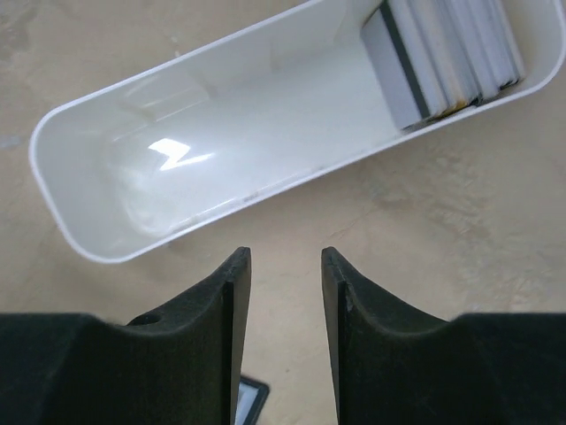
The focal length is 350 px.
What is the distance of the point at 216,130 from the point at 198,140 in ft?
0.056

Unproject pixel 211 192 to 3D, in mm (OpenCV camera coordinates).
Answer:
(-65, -21, 295)

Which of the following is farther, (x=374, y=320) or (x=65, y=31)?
(x=65, y=31)

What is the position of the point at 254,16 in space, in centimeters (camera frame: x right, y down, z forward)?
(-2.8, -16.4, 28.2)

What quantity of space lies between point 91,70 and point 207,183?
0.133 m

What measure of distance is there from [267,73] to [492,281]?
0.267 m

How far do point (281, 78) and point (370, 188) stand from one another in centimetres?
11.8

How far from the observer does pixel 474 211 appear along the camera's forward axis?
301mm

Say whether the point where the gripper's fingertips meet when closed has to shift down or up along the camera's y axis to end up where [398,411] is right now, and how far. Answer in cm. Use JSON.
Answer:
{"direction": "down", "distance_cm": 1.7}

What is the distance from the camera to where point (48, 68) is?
284mm

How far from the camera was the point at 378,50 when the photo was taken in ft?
0.887

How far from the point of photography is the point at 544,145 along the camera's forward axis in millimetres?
296

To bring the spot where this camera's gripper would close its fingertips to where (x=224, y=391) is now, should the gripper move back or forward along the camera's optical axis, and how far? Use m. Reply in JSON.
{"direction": "back", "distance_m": 0.061}

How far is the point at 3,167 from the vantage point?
0.958 feet

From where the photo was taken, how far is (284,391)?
31.7 centimetres

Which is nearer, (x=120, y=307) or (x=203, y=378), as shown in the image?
(x=203, y=378)

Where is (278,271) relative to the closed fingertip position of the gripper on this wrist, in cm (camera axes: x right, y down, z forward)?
(-0.8, 3.2, 15.5)

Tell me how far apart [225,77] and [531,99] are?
25.7 centimetres

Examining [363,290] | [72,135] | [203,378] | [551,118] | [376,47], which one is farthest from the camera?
[551,118]

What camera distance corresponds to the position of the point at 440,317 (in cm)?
31.1

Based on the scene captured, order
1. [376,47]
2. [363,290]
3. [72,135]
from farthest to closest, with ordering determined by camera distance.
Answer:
1. [376,47]
2. [72,135]
3. [363,290]

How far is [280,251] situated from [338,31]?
18.4 cm

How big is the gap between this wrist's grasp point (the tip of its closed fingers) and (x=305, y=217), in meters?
0.152

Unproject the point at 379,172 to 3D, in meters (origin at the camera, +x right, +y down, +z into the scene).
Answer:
(0.078, -0.038, 0.297)

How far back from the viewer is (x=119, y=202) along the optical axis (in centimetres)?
29.6

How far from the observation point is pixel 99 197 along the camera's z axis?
0.295 meters
